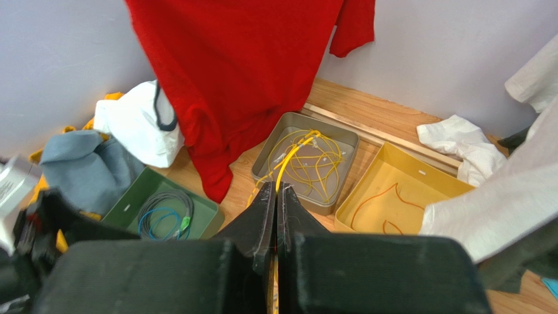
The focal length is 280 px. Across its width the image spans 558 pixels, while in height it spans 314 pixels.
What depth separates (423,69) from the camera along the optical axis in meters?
0.60

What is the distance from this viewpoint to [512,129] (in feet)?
1.94

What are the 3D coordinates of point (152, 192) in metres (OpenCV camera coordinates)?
(-0.279, 0.084, 0.635)

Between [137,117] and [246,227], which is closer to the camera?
[246,227]

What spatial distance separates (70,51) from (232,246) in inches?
29.82

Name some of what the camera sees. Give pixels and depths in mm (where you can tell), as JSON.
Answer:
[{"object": "yellow tray", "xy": [392, 157], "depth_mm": 595}, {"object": "yellow cable", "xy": [288, 157]}, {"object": "grey tray", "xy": [347, 141], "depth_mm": 645}]

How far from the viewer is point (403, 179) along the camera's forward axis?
0.60 metres

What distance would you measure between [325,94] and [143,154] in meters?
0.47

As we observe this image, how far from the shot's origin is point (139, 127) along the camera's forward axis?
2.109 feet

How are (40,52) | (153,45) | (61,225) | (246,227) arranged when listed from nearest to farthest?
(246,227) → (61,225) → (153,45) → (40,52)

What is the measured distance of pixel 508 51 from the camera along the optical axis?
1.602 ft

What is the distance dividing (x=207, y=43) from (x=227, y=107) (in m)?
0.16

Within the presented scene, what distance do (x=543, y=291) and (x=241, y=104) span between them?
61.8cm

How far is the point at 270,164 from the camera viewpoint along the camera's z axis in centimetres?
65.0

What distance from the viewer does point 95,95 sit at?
69.1 cm

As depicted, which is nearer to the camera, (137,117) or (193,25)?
(193,25)

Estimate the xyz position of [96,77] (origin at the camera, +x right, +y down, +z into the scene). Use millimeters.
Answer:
(-434, -190, 676)

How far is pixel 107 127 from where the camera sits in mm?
668
